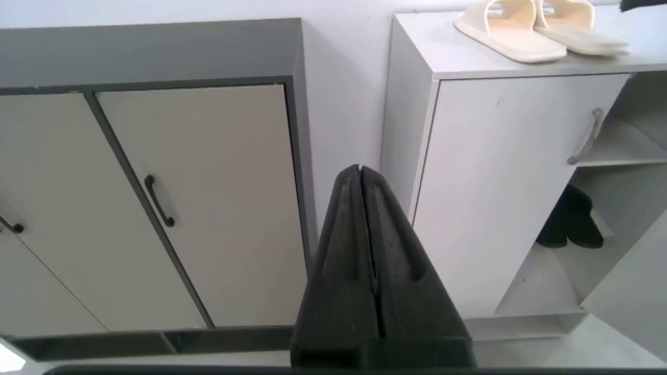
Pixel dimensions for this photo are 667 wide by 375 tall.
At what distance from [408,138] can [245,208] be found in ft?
0.947

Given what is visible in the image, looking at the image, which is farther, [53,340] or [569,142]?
[53,340]

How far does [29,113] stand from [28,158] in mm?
80

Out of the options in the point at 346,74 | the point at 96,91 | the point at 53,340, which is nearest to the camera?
the point at 96,91

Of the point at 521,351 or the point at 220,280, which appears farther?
the point at 521,351

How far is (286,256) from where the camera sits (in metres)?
0.633

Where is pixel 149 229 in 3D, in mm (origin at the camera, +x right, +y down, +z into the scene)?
(-313, 63, 571)

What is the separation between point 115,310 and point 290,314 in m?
0.377

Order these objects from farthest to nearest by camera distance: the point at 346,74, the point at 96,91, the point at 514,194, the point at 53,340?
the point at 53,340 → the point at 346,74 → the point at 514,194 → the point at 96,91

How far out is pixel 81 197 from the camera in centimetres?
51.9

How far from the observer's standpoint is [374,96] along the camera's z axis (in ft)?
2.357

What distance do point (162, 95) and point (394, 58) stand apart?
404 mm

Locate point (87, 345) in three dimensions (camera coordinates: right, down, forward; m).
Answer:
(-0.631, 0.391, 0.854)

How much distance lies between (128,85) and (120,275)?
0.403 m

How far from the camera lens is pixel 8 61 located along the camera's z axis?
47.3 cm

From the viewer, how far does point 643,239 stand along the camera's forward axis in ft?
2.127

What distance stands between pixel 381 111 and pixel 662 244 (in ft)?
1.935

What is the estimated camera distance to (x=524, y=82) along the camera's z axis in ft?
1.408

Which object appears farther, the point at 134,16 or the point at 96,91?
the point at 134,16

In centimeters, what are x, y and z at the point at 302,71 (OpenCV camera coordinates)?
(-5.4, -21.0, 58.5)

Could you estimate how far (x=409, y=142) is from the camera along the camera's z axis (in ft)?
1.806

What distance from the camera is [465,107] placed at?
0.447 m

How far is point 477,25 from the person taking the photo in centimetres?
50.1
